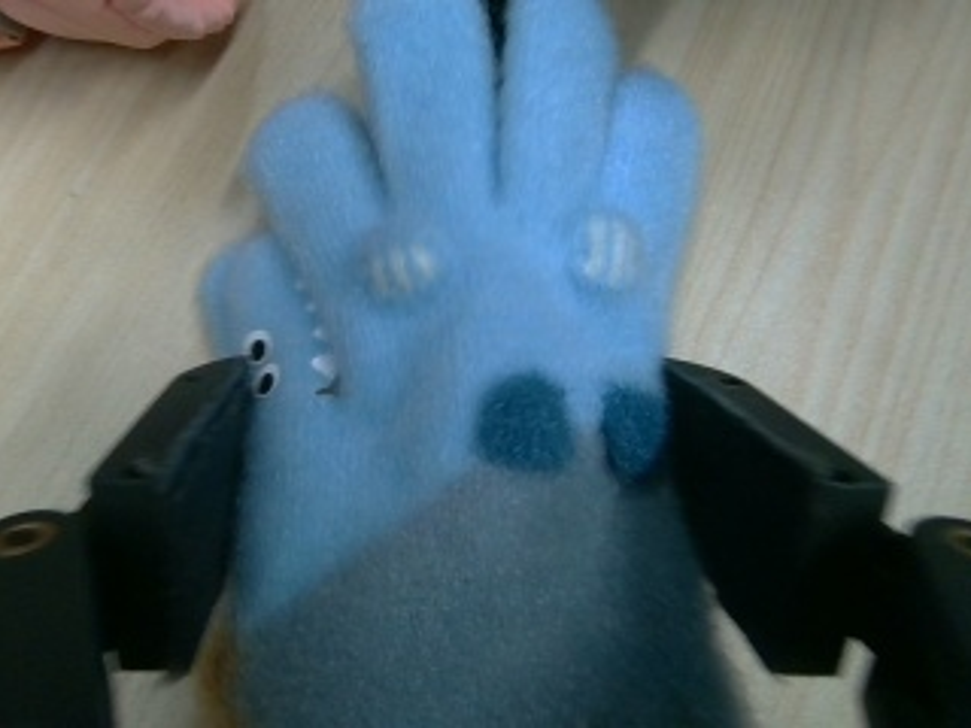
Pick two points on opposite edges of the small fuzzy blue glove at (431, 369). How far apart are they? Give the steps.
Actual size ≈ 5.4 cm
Opposite edges: (255, 381), (660, 355)
Apparent size = √((660 - 255)² + (381 - 355)²) = 406 px
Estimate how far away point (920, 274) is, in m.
0.12
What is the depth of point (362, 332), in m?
0.08
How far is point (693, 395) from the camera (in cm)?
8.2
